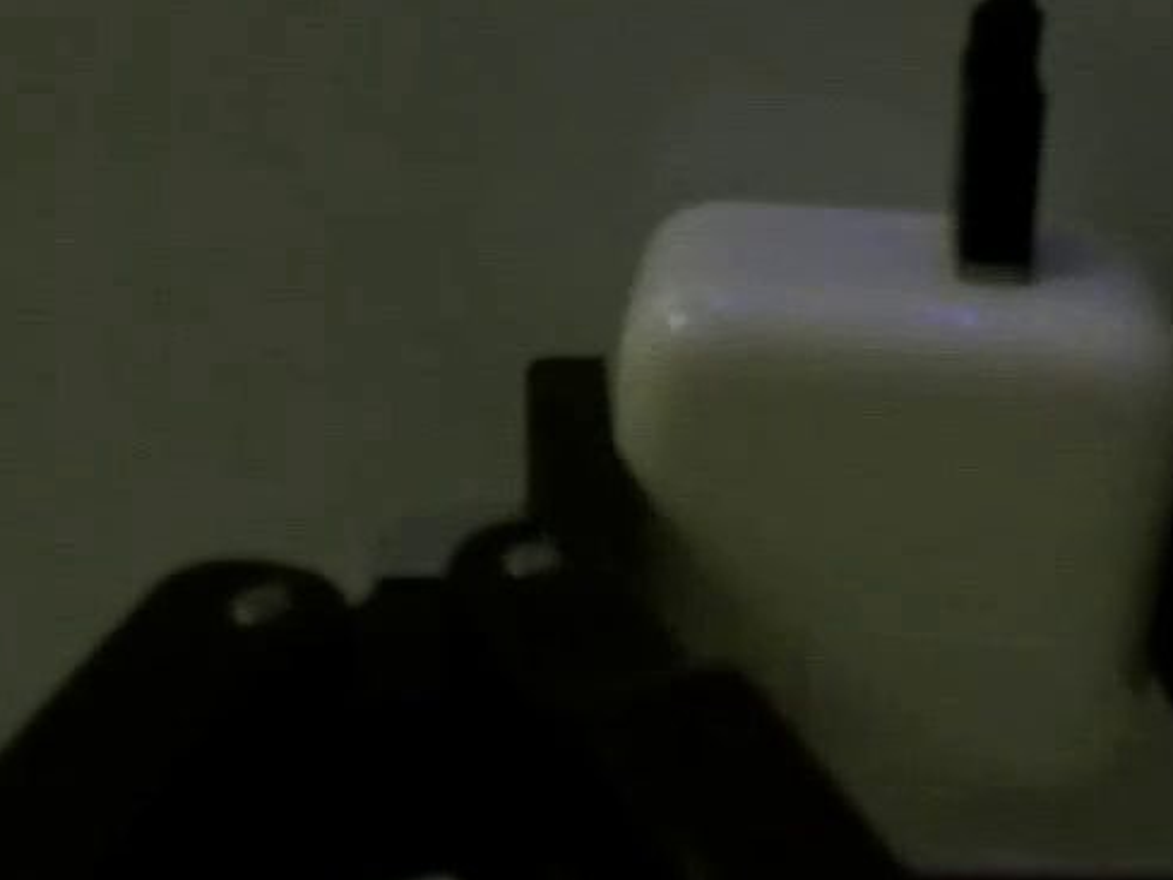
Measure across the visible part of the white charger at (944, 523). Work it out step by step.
Real size ≈ 4.4 cm
Opposite edges: (631, 468), (1154, 561)
Apparent size = √((1154 - 631)² + (561 - 468)²) = 531 px
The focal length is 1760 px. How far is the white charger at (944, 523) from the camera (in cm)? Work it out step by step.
Distance = focal length × real size / apparent size = 1760 × 4.4 / 531 = 14.6 cm
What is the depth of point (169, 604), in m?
0.117
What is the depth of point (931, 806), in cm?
15.6
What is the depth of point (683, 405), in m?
0.146
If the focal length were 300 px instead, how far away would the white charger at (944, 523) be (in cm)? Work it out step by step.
Distance = focal length × real size / apparent size = 300 × 4.4 / 531 = 2.5 cm
